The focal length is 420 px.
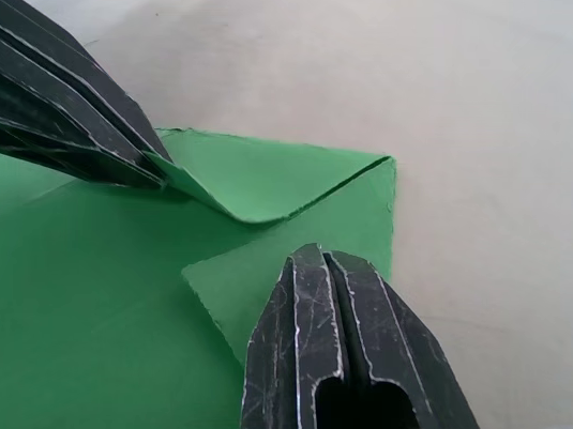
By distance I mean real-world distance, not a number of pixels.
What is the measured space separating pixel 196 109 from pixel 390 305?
0.359 ft

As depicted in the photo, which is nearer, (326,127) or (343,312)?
(343,312)

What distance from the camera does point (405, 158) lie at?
13.3 centimetres

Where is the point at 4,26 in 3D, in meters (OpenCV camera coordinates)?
(-0.067, -0.045, 0.100)

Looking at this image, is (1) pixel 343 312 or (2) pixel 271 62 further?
(2) pixel 271 62

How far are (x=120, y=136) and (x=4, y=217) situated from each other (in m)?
0.046

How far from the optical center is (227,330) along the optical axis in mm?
95

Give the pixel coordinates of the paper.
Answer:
[73, 309]

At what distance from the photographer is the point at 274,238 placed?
0.114 metres

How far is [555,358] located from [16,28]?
0.151 metres

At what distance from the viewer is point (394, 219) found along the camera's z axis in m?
0.119

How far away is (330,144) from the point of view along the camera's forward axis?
137 mm

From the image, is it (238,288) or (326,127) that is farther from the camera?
(326,127)

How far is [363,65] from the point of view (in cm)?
16.5

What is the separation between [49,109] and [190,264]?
0.051 m

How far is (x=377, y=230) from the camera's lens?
0.380 feet

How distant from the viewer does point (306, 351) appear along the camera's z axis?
60 mm

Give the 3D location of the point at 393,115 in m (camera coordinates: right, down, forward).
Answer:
(0.038, -0.035, 0.146)
